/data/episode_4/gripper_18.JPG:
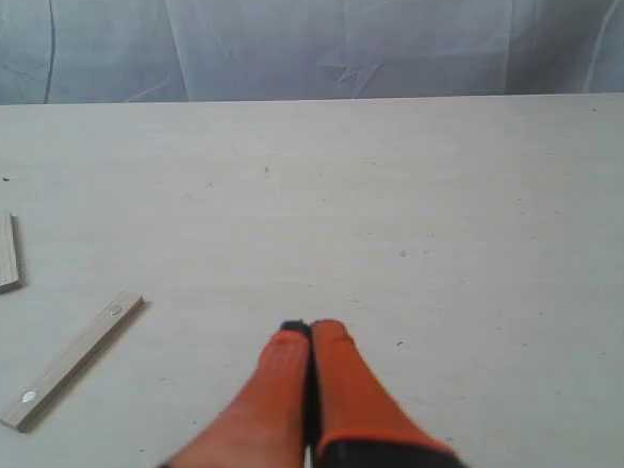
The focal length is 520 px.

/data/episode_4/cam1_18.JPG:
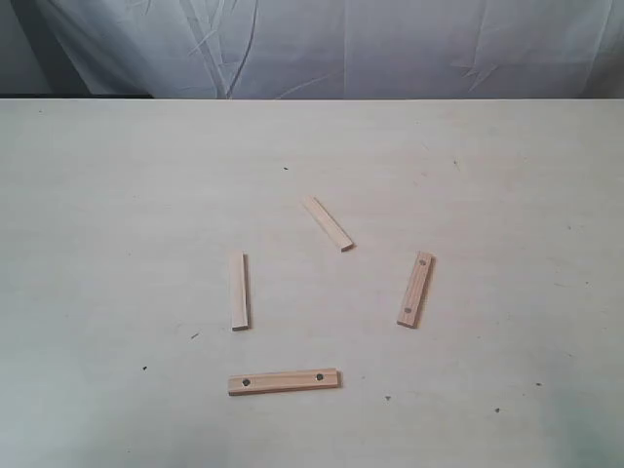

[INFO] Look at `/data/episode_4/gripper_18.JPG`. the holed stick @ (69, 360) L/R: Left.
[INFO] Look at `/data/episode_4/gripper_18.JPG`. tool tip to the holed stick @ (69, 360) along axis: 7.3 inches.
